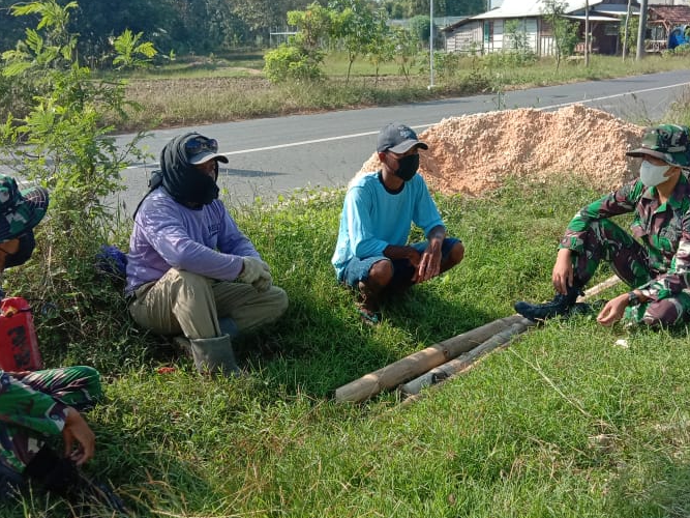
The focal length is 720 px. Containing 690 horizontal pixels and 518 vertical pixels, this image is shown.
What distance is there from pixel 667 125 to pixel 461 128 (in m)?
3.37

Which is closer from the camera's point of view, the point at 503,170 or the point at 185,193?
the point at 185,193

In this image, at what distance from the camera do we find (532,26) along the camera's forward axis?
1698 inches

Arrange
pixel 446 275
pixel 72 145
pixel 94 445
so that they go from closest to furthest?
1. pixel 94 445
2. pixel 72 145
3. pixel 446 275

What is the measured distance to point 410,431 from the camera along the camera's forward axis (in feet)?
10.4

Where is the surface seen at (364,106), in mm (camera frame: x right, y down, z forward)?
(450, -3359, 16052)

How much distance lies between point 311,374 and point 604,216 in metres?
2.04

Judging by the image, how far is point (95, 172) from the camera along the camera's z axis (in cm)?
423

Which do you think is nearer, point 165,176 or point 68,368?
point 68,368

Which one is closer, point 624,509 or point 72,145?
point 624,509

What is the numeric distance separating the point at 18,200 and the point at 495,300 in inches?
120

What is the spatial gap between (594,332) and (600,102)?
13.7m

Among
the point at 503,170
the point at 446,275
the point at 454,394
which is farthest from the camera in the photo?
the point at 503,170

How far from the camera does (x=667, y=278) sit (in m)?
3.90

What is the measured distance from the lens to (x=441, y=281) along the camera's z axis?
5006 mm

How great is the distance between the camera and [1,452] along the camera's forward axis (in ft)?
8.96

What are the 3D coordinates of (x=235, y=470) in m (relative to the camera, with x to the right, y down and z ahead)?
(-0.45, 0.87, 3.02)

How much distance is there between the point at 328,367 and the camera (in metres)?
3.98

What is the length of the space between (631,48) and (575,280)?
40756 mm

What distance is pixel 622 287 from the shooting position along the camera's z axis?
15.8 feet

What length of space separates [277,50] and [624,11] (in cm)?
3652

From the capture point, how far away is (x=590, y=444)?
114 inches

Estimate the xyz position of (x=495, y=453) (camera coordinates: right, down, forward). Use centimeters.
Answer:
(61, 79, 289)
